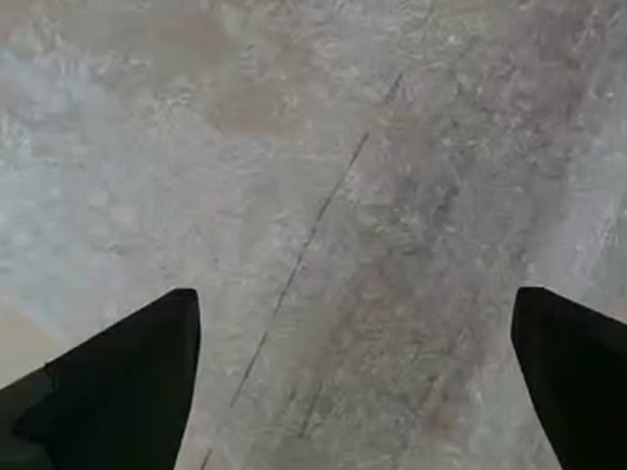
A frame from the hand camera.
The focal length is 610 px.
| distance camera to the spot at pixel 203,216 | 194 millimetres |
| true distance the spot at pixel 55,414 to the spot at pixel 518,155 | 161 millimetres |
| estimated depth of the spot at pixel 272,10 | 198 millimetres |
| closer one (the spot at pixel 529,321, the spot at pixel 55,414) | the spot at pixel 55,414 |
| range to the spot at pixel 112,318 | 194 millimetres |
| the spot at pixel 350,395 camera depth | 188 millimetres |
